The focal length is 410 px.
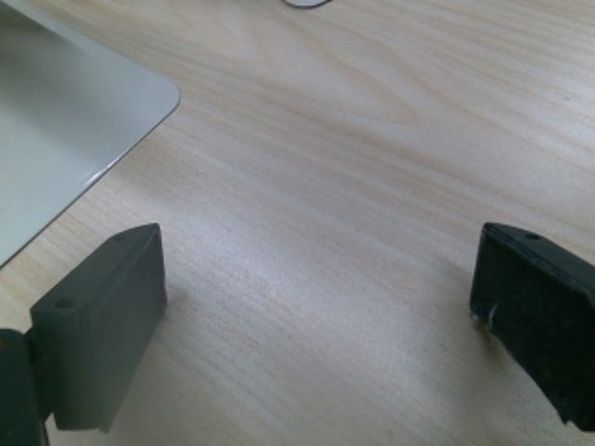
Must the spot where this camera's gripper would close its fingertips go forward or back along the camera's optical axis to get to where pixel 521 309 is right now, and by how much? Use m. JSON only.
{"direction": "back", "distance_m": 0.036}

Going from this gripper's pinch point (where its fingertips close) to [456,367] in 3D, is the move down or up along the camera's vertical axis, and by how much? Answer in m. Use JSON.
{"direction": "down", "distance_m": 0.028}

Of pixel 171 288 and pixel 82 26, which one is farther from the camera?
pixel 82 26

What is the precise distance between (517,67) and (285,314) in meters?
0.123

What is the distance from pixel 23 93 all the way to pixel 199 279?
9.7 centimetres

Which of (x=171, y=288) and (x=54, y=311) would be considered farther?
(x=171, y=288)

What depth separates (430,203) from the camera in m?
0.120

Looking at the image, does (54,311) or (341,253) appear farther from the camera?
(341,253)

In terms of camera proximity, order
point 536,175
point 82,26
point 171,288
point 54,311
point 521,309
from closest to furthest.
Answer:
point 54,311, point 521,309, point 171,288, point 536,175, point 82,26

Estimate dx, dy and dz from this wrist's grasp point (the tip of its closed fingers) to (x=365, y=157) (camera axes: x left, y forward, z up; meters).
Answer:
(-0.017, 0.015, 0.027)

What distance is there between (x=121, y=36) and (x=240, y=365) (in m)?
0.132

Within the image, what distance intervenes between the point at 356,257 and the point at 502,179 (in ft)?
0.174

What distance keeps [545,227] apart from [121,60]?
0.151 metres

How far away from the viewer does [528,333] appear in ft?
0.249

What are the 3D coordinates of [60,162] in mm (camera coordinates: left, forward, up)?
(74, 123, 19)

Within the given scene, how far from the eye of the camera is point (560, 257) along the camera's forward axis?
74mm

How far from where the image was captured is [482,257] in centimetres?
8.7

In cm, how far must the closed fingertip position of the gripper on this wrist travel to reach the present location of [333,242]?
0.6

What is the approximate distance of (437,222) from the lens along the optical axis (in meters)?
0.117

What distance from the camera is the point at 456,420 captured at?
0.302 ft

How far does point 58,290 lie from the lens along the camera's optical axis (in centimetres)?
6.2

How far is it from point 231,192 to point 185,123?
3.2 centimetres

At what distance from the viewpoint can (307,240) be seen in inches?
4.45

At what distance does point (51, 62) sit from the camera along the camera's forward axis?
0.145 meters

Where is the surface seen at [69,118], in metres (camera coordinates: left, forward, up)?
(0.076, 0.132, 0.035)

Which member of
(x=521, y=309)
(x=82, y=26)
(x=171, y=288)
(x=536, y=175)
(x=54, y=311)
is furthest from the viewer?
(x=82, y=26)

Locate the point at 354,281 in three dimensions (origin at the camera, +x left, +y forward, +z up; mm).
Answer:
(-15, 107, -15)
